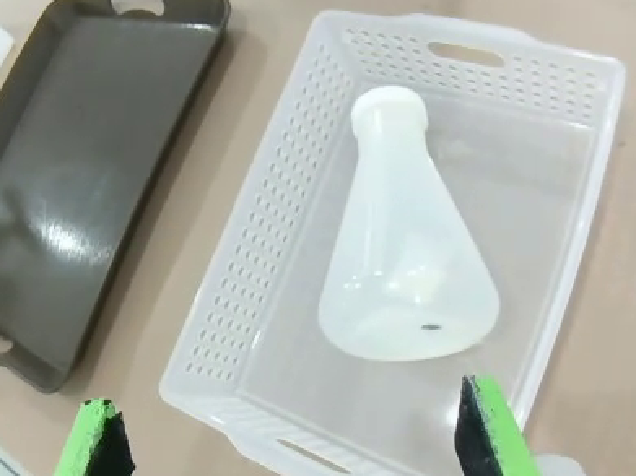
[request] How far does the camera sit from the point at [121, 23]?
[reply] ~23.1 inches.
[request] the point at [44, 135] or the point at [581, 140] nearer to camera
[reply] The point at [581, 140].
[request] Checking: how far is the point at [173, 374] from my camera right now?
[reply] ~14.0 inches.
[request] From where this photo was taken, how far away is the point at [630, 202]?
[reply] ~14.1 inches.
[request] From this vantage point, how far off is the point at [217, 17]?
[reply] ~20.4 inches.
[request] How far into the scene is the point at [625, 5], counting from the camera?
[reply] ~15.6 inches.
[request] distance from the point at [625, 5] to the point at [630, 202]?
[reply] ~6.5 inches.
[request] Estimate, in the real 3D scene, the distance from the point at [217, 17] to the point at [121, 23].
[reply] ~5.5 inches.
